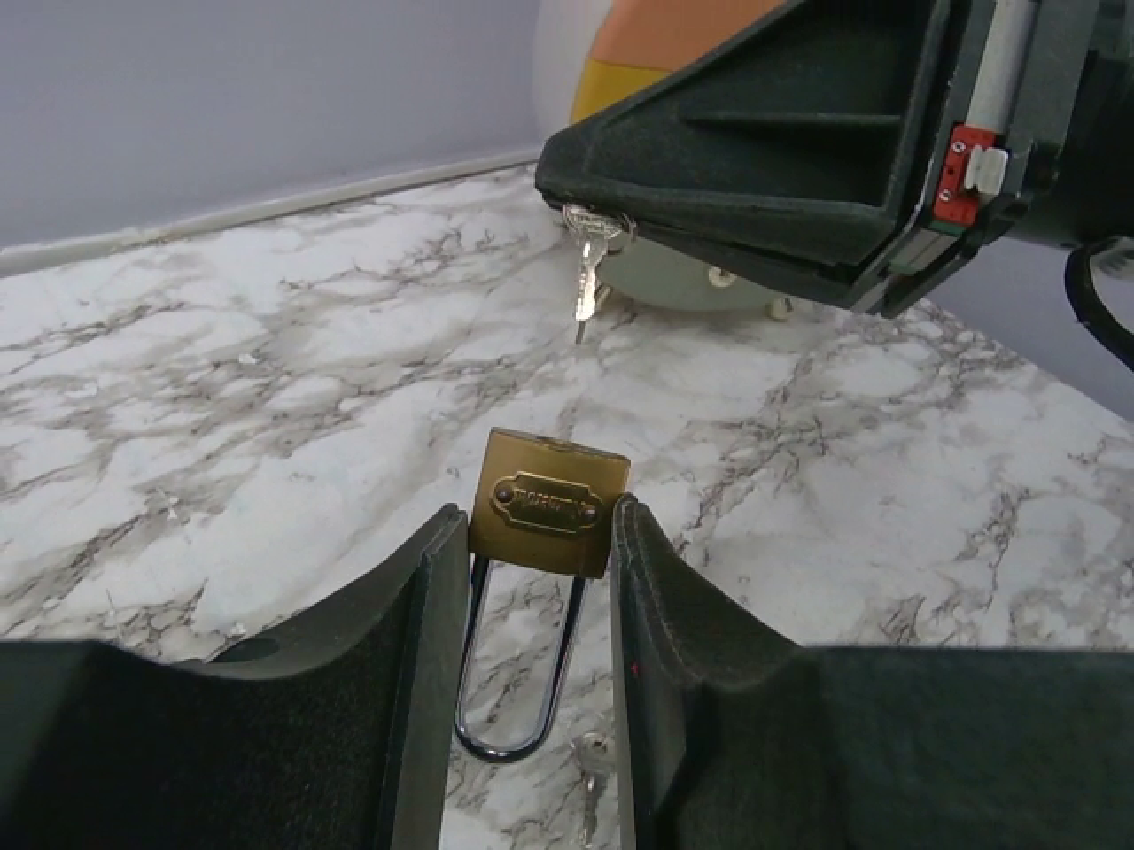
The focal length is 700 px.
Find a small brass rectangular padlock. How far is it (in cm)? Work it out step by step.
Pixel: (550, 494)
Opposite edges: (535, 567), (562, 441)
Span in pixels = sqrt((562 - 535)^2 + (567 - 441)^2) = 129 px
Actual span: about 2.6 cm
Depth = focal length * actual span / span in pixels = 700 * 2.6 / 129 = 14.1 cm
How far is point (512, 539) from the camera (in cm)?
13.9
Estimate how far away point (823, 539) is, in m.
0.393
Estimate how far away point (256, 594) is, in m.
0.314
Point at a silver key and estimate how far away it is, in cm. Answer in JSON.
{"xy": [592, 748], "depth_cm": 29.0}
